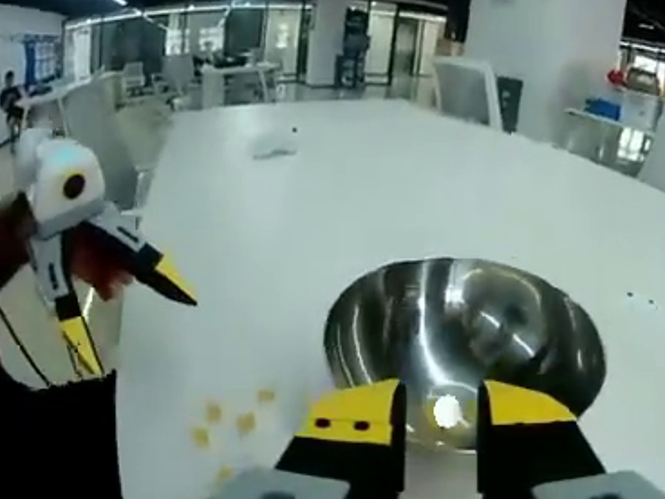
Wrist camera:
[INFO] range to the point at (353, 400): 0.101 m
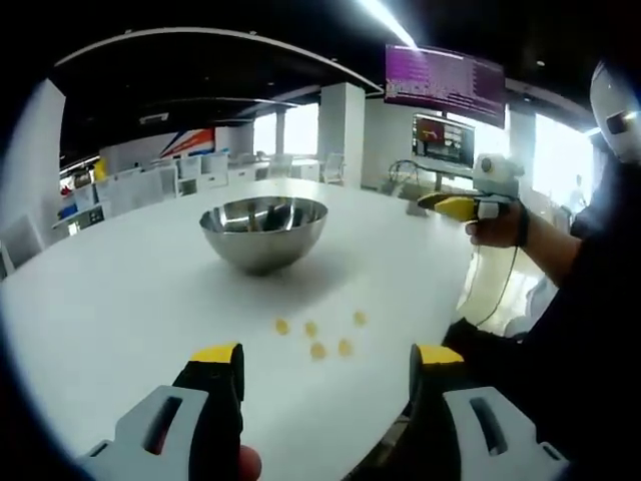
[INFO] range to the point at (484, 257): 2.028 m
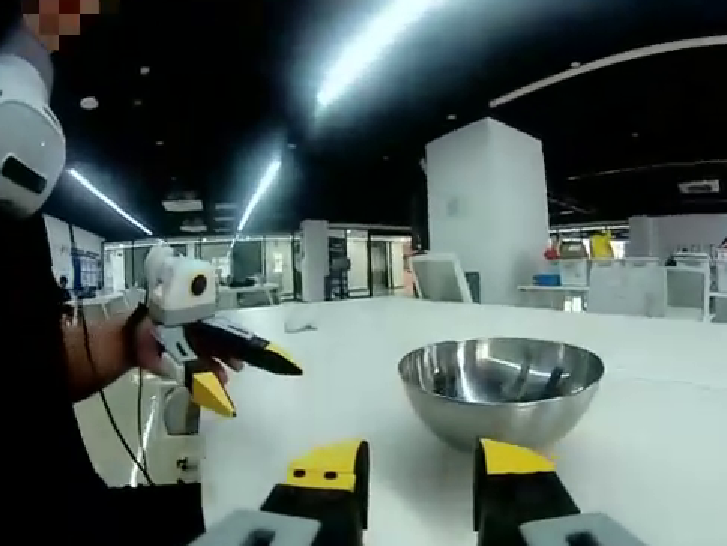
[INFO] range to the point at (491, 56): 2.141 m
